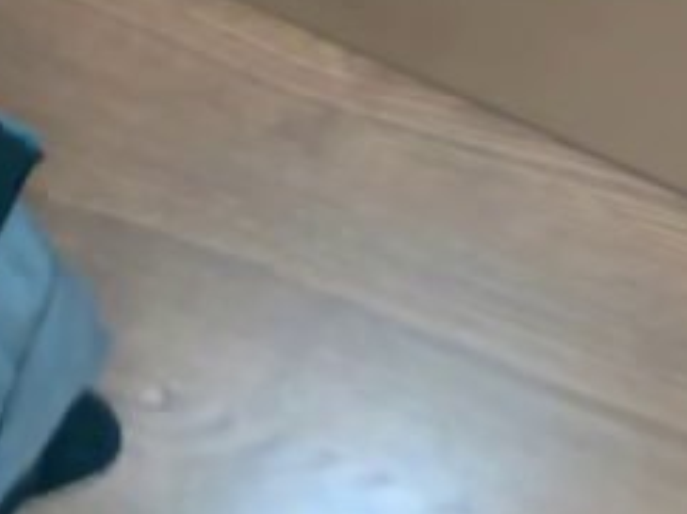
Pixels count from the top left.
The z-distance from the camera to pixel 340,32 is 60.2 cm.
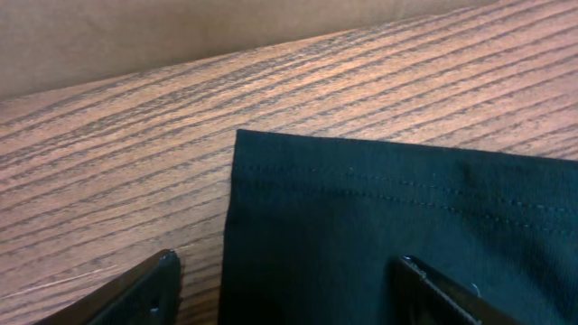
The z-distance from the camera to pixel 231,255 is 10.2 cm.
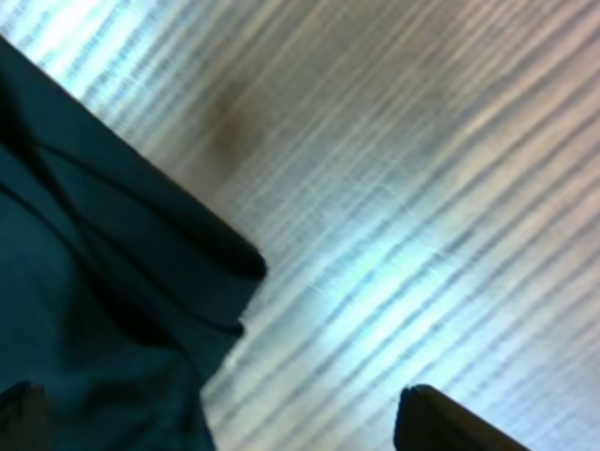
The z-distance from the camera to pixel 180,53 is 13.2 cm.
